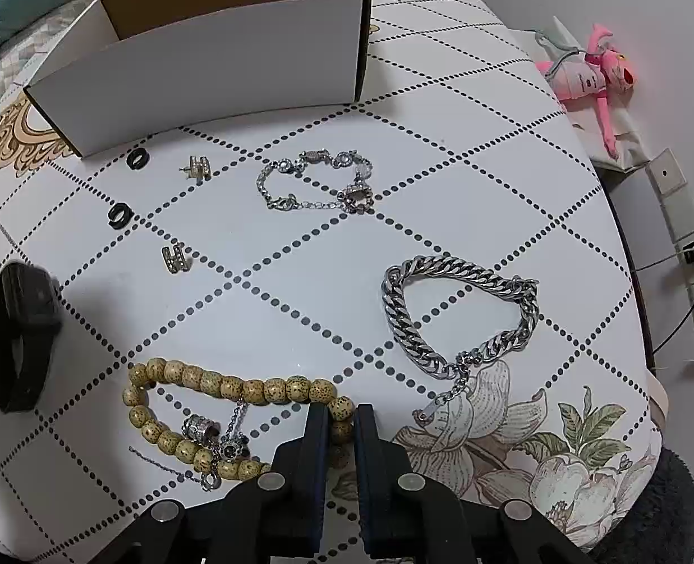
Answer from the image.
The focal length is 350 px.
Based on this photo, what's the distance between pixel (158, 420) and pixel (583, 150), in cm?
30.7 cm

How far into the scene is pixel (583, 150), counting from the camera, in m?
0.196 m

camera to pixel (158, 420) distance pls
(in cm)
12.6 cm

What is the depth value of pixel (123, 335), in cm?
13.7 cm

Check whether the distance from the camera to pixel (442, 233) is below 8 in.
yes

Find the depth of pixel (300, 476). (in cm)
7.5 cm

